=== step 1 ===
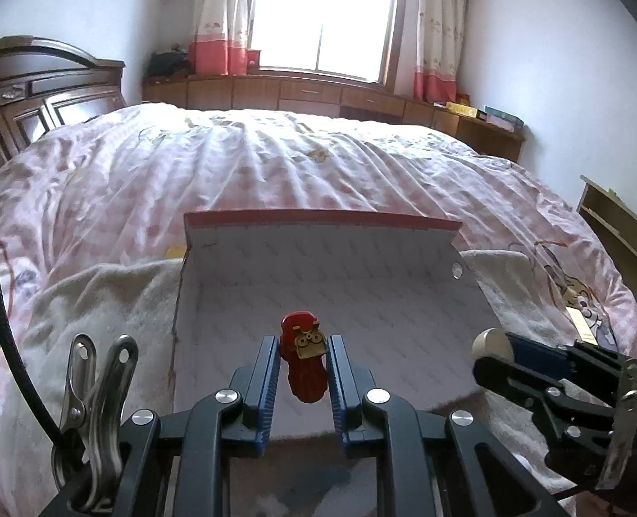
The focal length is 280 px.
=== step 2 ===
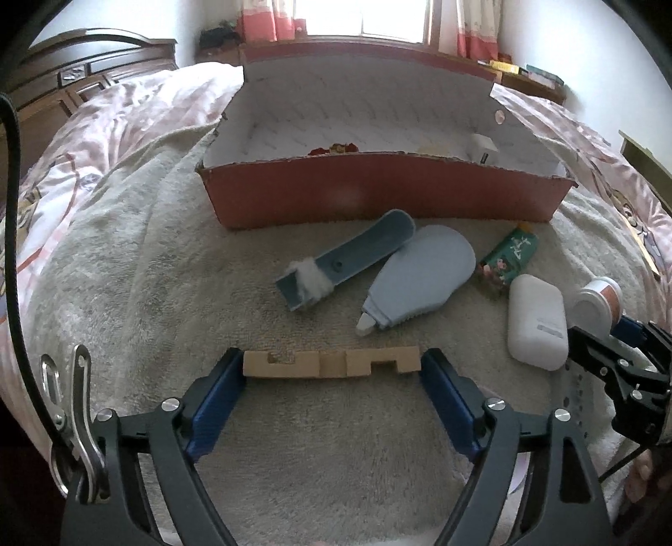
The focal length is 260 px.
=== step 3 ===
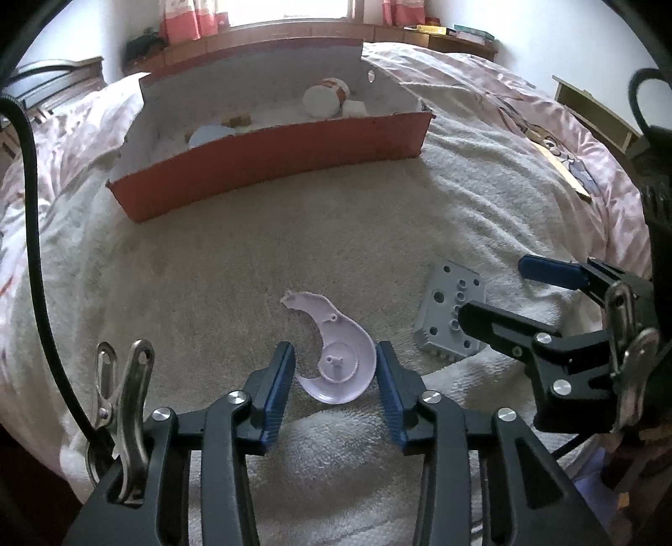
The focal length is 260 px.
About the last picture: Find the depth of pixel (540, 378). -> 6.5 cm
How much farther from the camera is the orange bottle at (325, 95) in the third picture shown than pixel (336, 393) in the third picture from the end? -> 13.3 cm
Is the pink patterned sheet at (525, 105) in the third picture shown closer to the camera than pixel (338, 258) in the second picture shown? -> No
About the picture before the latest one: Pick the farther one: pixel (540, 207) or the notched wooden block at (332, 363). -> Pixel (540, 207)
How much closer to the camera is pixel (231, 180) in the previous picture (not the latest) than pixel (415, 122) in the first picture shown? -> 214.4 cm
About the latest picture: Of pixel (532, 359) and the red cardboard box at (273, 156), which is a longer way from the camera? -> The red cardboard box at (273, 156)
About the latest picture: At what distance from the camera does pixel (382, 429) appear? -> 10.0 cm
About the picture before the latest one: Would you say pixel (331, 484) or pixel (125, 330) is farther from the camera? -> Pixel (125, 330)
